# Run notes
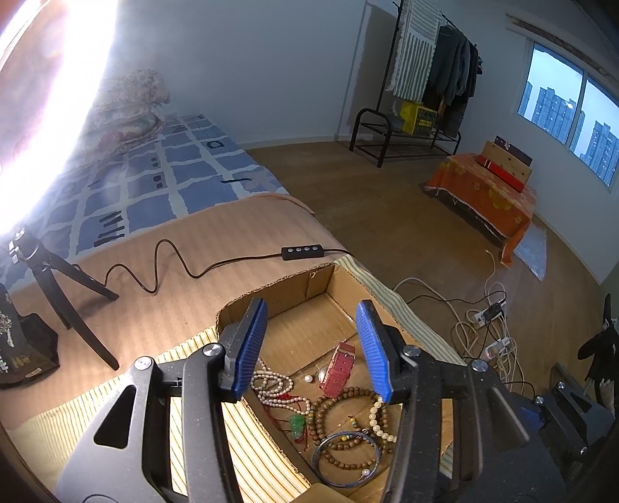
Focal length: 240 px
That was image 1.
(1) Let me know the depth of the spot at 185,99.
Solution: Approximately 41.6 in.
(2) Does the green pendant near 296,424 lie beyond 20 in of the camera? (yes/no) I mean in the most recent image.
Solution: no
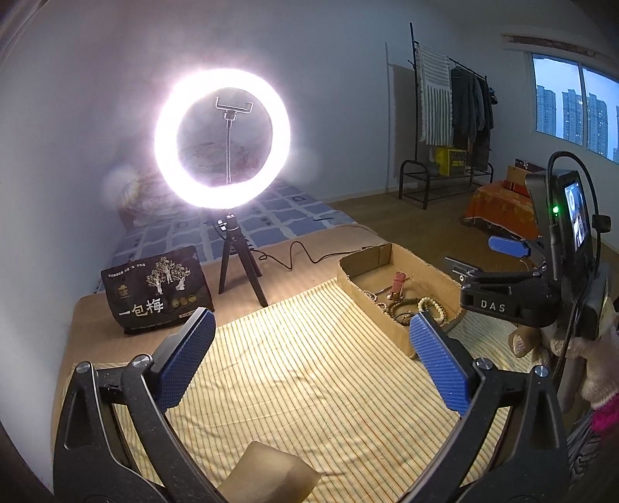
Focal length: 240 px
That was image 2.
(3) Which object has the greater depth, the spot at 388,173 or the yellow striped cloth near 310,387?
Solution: The spot at 388,173.
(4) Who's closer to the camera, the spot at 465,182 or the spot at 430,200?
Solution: The spot at 430,200 is closest.
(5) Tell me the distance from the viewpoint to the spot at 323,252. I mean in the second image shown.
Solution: Looks like 26.8 in.
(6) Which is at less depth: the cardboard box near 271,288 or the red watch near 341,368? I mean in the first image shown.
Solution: Should be the red watch.
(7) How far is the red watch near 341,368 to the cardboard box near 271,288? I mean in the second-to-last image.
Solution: Looks like 4.5 in.
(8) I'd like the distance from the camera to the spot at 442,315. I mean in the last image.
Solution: Around 15.9 in.
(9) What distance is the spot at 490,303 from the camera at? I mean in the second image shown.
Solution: The depth is 5.3 in.
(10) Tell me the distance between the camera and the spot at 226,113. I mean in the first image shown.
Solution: 50.3 in.
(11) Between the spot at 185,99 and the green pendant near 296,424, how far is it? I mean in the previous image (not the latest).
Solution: Roughly 59.7 in in a straight line.
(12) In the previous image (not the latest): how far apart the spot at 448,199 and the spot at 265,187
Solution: The distance is about 51.0 in.
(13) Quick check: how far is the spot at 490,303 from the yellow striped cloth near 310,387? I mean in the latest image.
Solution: About 11.3 in, straight-line.
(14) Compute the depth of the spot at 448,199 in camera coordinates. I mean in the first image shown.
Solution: I'd estimate 53.2 in.
